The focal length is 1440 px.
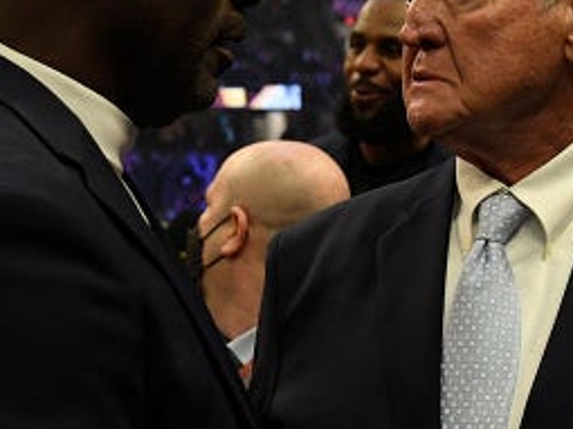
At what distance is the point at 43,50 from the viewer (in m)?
1.29

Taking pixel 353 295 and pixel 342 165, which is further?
pixel 342 165

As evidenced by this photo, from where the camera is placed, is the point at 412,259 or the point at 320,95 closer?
the point at 412,259

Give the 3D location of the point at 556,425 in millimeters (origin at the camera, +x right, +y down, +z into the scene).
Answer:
(279, 219, 1488)

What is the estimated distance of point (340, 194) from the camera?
2508 mm

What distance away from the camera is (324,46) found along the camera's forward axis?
13.0m

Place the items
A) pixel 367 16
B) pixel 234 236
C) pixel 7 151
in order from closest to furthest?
pixel 7 151, pixel 234 236, pixel 367 16

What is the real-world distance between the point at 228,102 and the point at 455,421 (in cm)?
1088

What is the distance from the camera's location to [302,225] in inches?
72.2

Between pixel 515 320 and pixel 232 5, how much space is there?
49cm

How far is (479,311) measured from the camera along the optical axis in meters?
1.60

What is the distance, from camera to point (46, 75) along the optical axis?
129 cm

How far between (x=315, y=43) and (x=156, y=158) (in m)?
1.97

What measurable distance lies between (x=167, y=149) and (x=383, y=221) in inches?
410

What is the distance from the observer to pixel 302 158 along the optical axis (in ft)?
8.22

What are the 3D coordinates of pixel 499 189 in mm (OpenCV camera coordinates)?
(252, -29, 1689)

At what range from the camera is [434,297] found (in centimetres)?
163

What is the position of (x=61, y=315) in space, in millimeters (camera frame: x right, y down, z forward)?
(-170, 76, 1101)

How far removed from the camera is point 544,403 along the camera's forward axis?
150 centimetres

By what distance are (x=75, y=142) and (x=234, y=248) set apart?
122 centimetres

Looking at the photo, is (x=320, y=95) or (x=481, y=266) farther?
(x=320, y=95)

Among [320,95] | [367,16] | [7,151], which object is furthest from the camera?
[320,95]

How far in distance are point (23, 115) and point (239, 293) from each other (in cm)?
128
